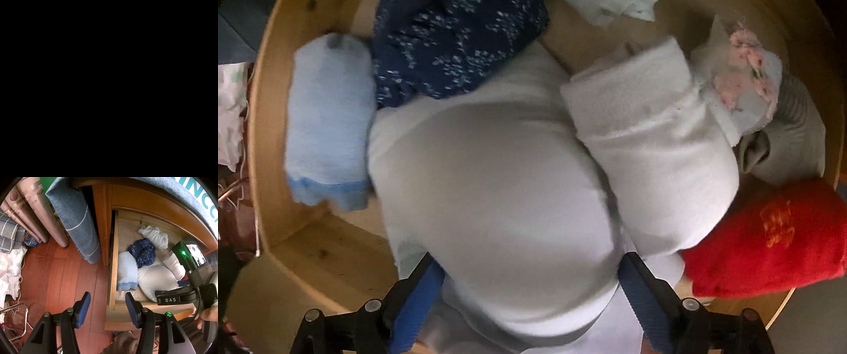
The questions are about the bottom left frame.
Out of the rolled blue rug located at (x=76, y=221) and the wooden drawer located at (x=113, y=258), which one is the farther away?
the wooden drawer
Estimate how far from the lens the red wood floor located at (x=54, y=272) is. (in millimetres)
493 millimetres or so.
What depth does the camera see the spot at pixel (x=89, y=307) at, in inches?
It's about 17.7 inches away.
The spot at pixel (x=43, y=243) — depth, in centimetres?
About 54.4 centimetres from the camera.
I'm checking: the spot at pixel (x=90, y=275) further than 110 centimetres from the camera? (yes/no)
no
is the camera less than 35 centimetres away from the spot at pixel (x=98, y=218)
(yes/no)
yes
